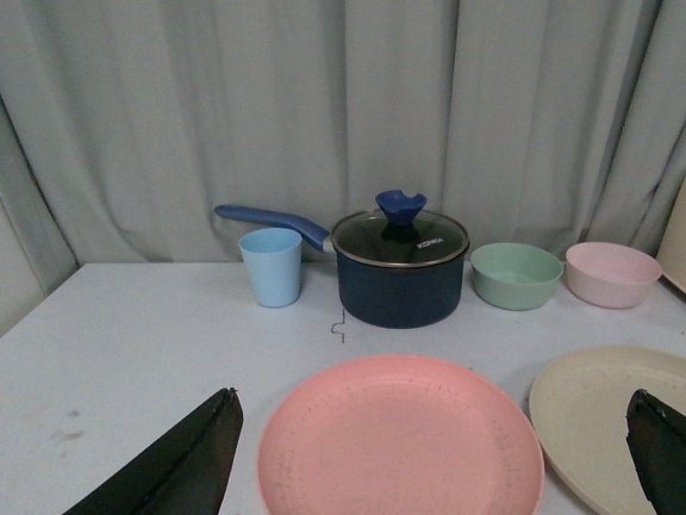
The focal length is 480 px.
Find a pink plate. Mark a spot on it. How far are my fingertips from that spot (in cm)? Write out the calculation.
Where the fingertips would meet: pixel (422, 393), depth: about 10.2 cm
Pink plate: pixel (398, 472), depth: about 39.5 cm
Ahead = object depth - fingertip depth = 39.5 - 10.2 = 29.3 cm
Right of the fingertips: about 0.6 cm
Down from the fingertips: about 12.8 cm
Total distance = sqrt(ahead^2 + right^2 + down^2) = sqrt(29.3^2 + 0.6^2 + 12.8^2) = 32.0 cm
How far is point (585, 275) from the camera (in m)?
0.620
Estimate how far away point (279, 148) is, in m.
0.604
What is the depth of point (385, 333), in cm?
57.4
